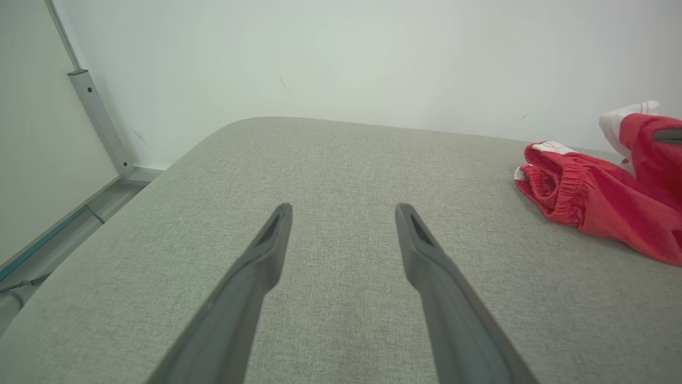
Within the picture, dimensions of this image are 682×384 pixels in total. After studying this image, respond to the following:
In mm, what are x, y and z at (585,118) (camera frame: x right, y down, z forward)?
(561, -153, 576)

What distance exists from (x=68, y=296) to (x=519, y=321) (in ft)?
1.13

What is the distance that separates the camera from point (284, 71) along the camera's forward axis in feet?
1.93

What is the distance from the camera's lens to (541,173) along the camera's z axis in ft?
0.88

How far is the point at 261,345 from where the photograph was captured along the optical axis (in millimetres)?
169

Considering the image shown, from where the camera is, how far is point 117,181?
0.74m

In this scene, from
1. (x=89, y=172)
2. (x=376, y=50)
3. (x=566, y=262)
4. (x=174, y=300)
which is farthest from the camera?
(x=89, y=172)

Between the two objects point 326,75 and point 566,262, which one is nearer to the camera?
point 566,262

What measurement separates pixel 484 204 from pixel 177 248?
30.1 cm

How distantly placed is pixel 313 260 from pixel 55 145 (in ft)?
2.38

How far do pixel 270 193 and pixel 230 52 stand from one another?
45.8 cm

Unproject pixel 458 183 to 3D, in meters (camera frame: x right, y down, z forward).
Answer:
(0.136, -0.001, 0.301)

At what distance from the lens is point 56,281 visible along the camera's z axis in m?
0.20

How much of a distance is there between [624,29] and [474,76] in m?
0.29

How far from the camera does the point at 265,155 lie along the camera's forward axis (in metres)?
0.35

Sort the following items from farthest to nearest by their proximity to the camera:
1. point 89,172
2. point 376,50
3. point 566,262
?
point 89,172, point 376,50, point 566,262

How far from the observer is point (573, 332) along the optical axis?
0.18 metres

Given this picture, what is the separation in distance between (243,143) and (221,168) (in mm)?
70

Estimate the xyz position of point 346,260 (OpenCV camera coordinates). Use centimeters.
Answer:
(0.4, 6.3, 21.7)

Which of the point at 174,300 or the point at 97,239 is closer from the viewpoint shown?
the point at 174,300

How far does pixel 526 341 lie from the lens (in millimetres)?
173

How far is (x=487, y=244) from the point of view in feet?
0.76
